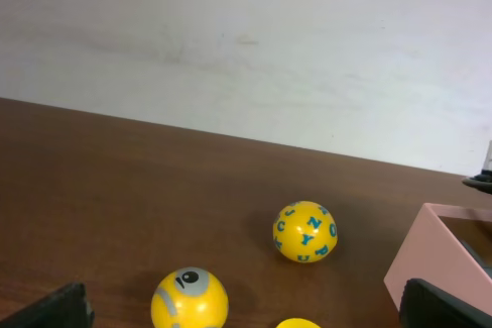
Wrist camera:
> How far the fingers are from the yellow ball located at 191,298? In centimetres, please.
14.5
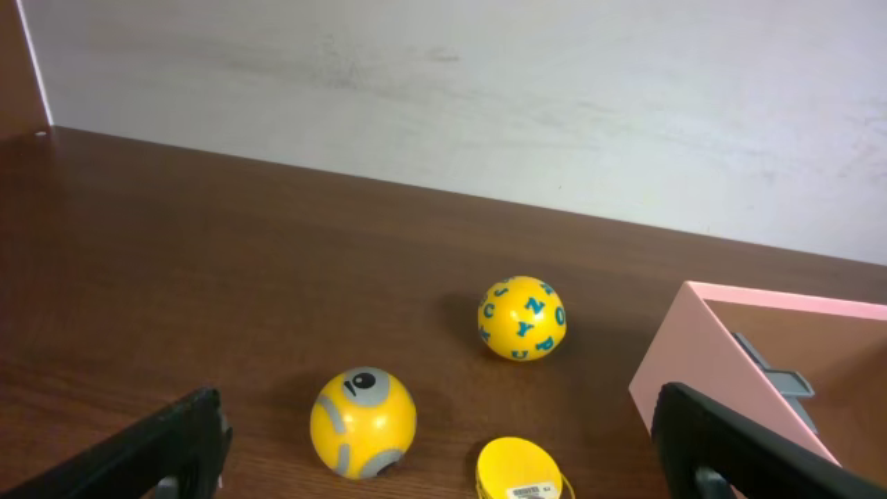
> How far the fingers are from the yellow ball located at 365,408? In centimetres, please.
14.5
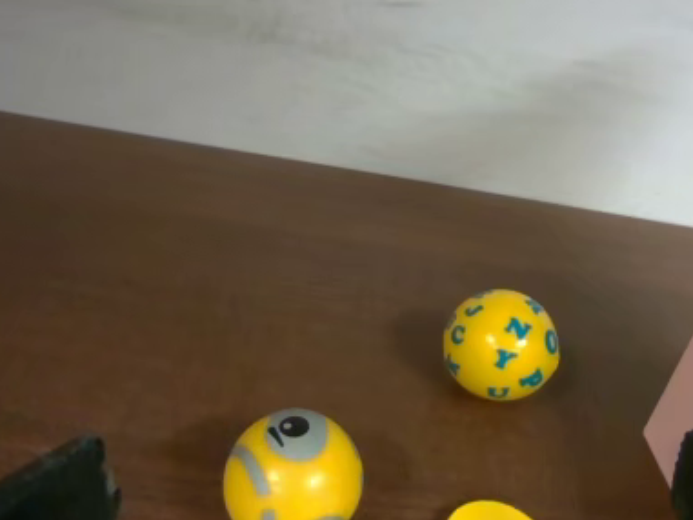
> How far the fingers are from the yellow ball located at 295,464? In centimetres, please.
14.5
